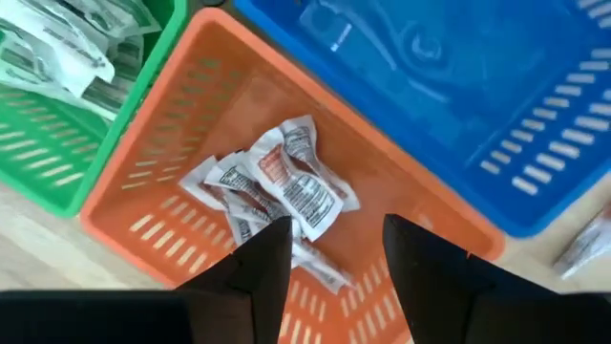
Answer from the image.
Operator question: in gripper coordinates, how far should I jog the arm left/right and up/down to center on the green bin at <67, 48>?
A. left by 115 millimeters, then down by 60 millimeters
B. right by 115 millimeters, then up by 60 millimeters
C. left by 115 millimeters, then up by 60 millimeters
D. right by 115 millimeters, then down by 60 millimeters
C. left by 115 millimeters, then up by 60 millimeters
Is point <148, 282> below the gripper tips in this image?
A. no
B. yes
B. yes
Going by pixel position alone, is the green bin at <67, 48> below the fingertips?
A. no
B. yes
A. no
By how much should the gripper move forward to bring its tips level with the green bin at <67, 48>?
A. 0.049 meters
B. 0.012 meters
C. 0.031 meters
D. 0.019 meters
A. 0.049 meters
